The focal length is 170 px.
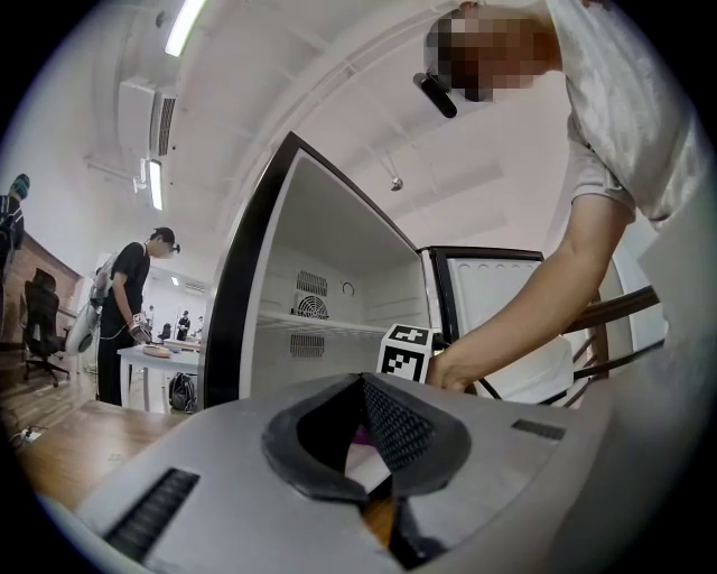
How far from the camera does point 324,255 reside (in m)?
0.406

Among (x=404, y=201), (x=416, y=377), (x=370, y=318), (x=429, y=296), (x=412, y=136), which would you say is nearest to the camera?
(x=416, y=377)

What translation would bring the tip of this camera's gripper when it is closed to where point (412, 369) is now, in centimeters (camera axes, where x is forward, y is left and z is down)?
(8.5, -5.9, 5.2)

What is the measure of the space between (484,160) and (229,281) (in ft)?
12.009

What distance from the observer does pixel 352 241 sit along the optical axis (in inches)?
14.41

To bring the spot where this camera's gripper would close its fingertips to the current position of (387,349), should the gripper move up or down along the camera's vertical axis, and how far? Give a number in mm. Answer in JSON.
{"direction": "down", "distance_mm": 31}

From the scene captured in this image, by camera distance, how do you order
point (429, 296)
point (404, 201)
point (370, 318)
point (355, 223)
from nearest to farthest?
point (355, 223) → point (429, 296) → point (370, 318) → point (404, 201)

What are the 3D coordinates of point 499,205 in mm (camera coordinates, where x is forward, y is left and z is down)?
(2787, -2959, -1709)

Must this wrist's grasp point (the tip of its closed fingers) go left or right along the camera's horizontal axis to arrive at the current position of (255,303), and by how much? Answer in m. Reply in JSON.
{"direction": "left", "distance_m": 0.082}

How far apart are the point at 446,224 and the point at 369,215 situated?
12.927 feet

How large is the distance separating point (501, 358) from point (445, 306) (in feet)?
0.649

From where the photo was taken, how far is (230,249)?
0.335 feet

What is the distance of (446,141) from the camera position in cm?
194.0

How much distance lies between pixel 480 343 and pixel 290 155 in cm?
34.4

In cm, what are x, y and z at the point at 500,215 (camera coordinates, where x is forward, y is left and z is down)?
(298.4, -314.9, -157.8)

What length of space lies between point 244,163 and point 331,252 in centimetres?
315.9

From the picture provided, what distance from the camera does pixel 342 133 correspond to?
1948 mm

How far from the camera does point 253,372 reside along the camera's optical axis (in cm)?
24.8

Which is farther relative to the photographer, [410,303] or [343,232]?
[410,303]

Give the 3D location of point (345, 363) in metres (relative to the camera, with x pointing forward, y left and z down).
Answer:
(0.418, 0.036, 0.203)

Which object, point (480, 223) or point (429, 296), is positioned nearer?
point (429, 296)

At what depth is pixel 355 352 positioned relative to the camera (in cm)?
45.7

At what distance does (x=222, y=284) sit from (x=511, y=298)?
1.916 ft

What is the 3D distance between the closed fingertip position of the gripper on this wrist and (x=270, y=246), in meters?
0.120

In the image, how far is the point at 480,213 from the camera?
305.0 centimetres

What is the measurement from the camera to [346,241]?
1.197 ft

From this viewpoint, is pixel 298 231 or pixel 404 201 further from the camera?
pixel 404 201
